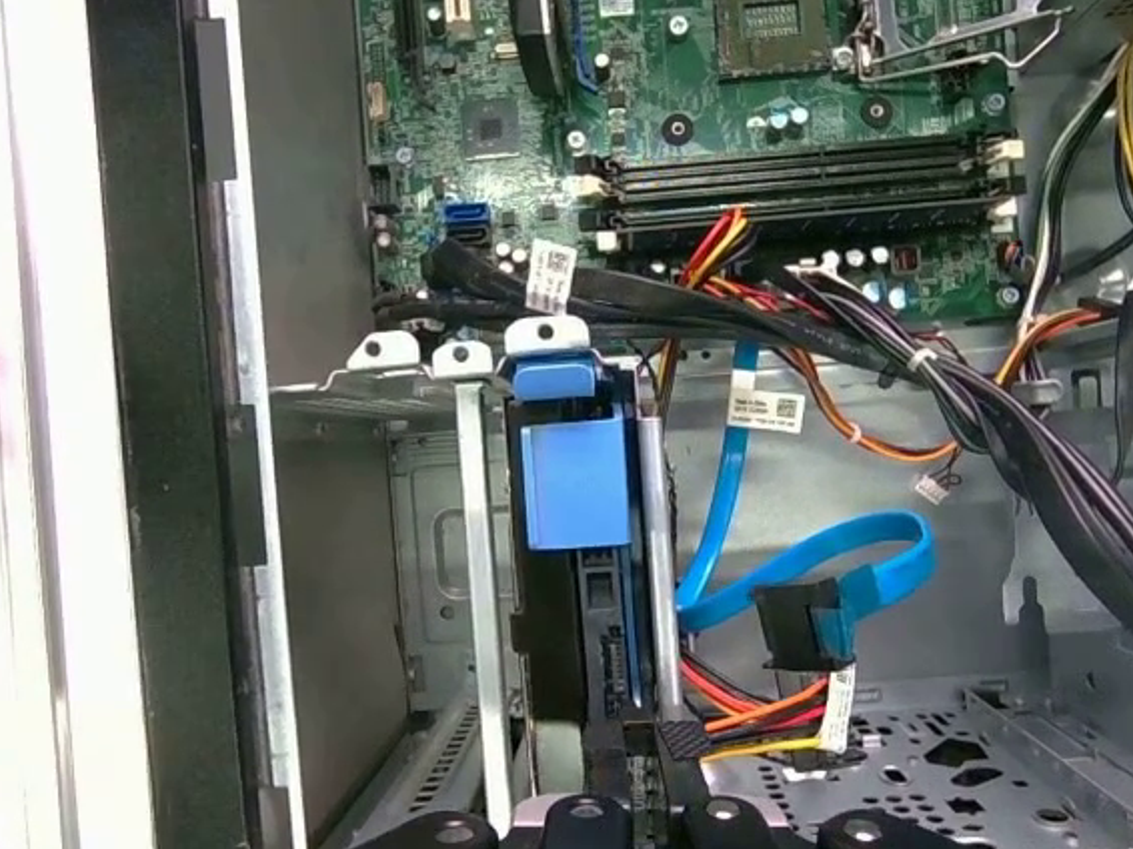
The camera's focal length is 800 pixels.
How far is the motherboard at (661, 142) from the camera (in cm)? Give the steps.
True size ~ 23.9 cm
Edge pixels: (367, 142), (1015, 142)
Size in the image = 1015 - 367 = 648 px
Distance from the camera = focal length * true size / size in the image = 800 * 23.9 / 648 = 29.5 cm
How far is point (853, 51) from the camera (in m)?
0.296
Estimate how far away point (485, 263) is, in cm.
24.8
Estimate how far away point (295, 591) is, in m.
0.210
